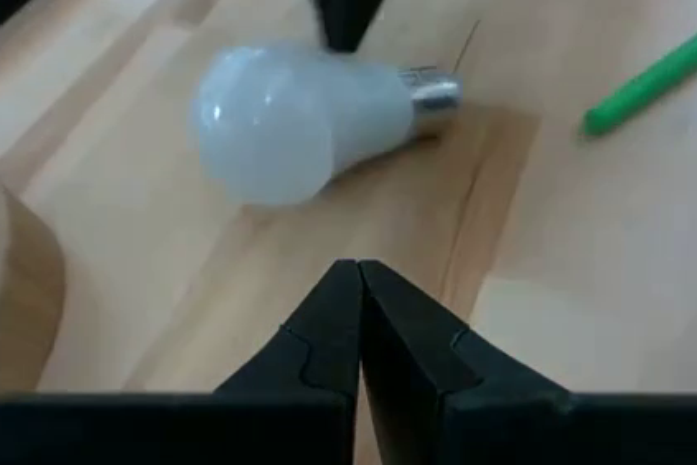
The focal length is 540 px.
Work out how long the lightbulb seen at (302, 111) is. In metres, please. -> About 0.069 m.
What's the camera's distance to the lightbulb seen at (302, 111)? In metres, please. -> About 0.154 m.
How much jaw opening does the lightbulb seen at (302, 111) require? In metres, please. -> About 0.045 m.
